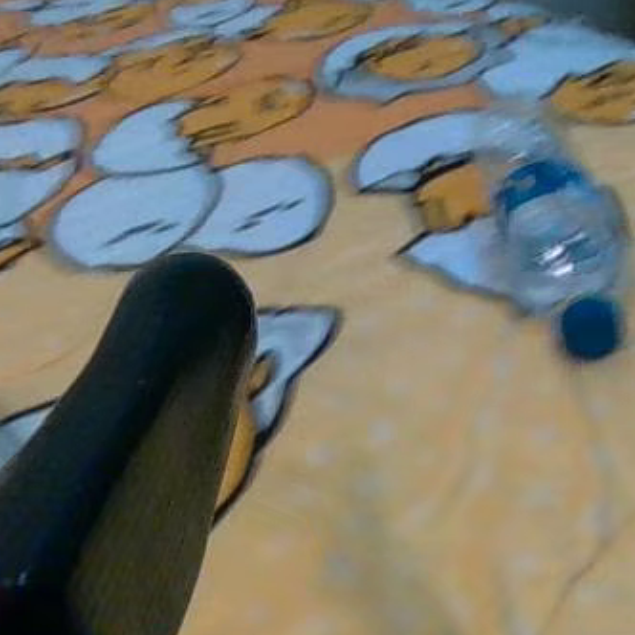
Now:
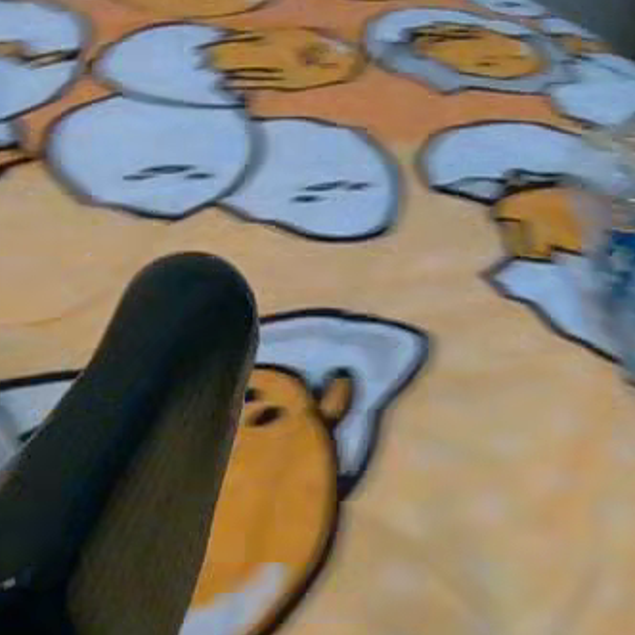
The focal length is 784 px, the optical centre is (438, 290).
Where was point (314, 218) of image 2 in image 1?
[255, 240]
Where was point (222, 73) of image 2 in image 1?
[189, 137]
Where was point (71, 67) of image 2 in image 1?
[68, 165]
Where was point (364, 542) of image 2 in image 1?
[272, 475]
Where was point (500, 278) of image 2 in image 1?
[410, 252]
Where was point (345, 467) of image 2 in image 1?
[259, 425]
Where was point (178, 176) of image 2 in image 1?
[149, 232]
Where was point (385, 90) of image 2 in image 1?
[328, 116]
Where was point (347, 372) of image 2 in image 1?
[269, 354]
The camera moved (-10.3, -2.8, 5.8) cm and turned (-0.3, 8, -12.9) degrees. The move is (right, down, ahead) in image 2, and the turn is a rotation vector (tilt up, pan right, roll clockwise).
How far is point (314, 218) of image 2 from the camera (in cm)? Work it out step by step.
Match in image 1: (255, 240)
Lens distortion: small
With the camera's turn undone = (255, 240) rotated by (0.3, -8, 12.9) degrees = (153, 180)
Parallax in x = 153 − 314 = -161 px
Pixels from centre = 153 − 438 = -285 px
Depth = (focal length × move right − pixels from centre × move ahead) / parallax = (784 × (-10.3) − (-285) × 5.8) / (-161) = (-8075.2 − (-1653)) / (-161) = -6422.2 / (-161) = 39.9 cm
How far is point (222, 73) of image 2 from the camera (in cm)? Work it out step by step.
Match in image 1: (189, 137)
Lens distortion: small
With the camera's turn undone = (189, 137) rotated by (0.3, -8, 12.9) degrees = (107, 57)
Parallax in x = 107 − 222 = -115 px
Pixels from centre = 107 − 438 = -331 px
Depth = (focal length × move right − pixels from centre × move ahead) / parallax = (784 × (-10.3) − (-331) × 5.8) / (-115) = (-8075.2 − (-1919.8)) / (-115) = -6155.4 / (-115) = 53.5 cm
